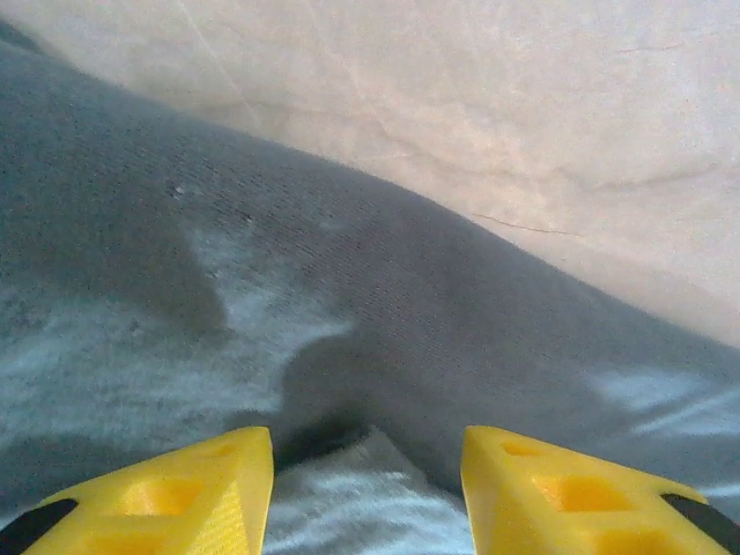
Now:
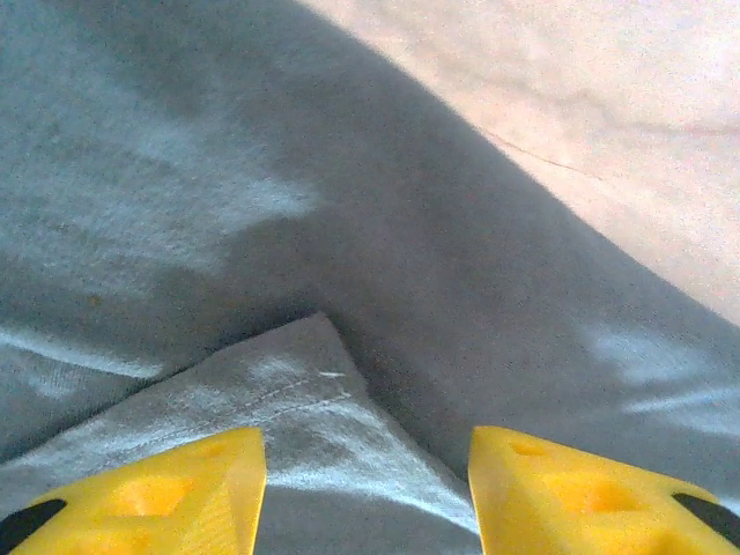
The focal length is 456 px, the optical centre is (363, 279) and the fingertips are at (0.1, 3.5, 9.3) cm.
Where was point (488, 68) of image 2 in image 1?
[477, 164]
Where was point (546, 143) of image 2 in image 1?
[533, 216]
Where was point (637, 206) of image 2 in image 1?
[615, 252]
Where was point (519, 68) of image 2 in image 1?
[503, 159]
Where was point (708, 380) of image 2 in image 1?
[702, 394]
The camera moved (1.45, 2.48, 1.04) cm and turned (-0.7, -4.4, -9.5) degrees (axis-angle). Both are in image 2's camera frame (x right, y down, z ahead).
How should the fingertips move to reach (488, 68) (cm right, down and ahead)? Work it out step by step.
In image 1: (477, 164)
Lens distortion: small
Corrected for the turn = (477, 164) rotated by (0.7, 4.4, 9.5) degrees = (534, 179)
Disparity in y = 179 - 68 = 111 px
Pixels from centre = 179 - 279 = -100 px
Depth = (focal length * move down - pixels from centre * move ahead) / disparity = (456 * 2.48 - (-100) * 1.04) / 111 = (1130.88 - (-104)) / 111 = 1234.88 / 111 = 11.1 cm
Right of the camera = (x - centre x) * depth / focal length = (488 - 363) * 11.1 / 456 = 3.0 cm
Down from the camera = (y - centre y) * depth / focal length = (68 - 279) * 11.1 / 456 = -5.1 cm
Offset = (right, down, depth) - fingertips = (3.0, -5.1, 11.1) - (0.1, 3.5, 9.3) = (2.9, -8.6, 1.8) cm
Between the fingers? no
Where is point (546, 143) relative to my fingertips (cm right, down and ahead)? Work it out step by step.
In image 1: (533, 216)
Lens distortion: small
Corrected for the turn = (533, 216) rotated by (0.7, 4.4, 9.5) degrees = (583, 241)
Disparity in y = 241 - 143 = 98 px
Pixels from centre = 241 - 279 = -38 px
Depth = (focal length * move down - pixels from centre * move ahead) / disparity = (456 * 2.48 - (-38) * 1.04) / 98 = (1130.88 - (-39.52)) / 98 = 1170.4 / 98 = 11.9 cm
Right of the camera = (x - centre x) * depth / focal length = (546 - 363) * 11.9 / 456 = 4.8 cm
Down from the camera = (y - centre y) * depth / focal length = (143 - 279) * 11.9 / 456 = -3.5 cm
Offset = (right, down, depth) - fingertips = (4.8, -3.5, 11.9) - (0.1, 3.5, 9.3) = (4.7, -7.0, 2.6) cm
Between the fingers? no
